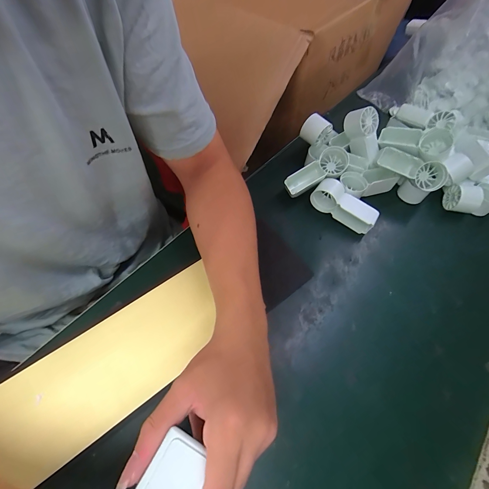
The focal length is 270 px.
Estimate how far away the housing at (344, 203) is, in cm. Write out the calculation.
Edge pixels: (316, 186), (371, 228)
Actual size ≈ 10.0 cm
Apparent size = √((371 − 316)² + (228 − 186)²) = 69 px
Depth = focal length × actual size ÷ apparent size = 270 × 10.0 ÷ 69 = 39.1 cm
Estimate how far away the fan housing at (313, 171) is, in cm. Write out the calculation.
Edge pixels: (290, 195), (347, 152)
Actual size ≈ 10.7 cm
Apparent size = √((347 − 290)² + (195 − 152)²) = 71 px
Depth = focal length × actual size ÷ apparent size = 270 × 10.7 ÷ 71 = 40.7 cm
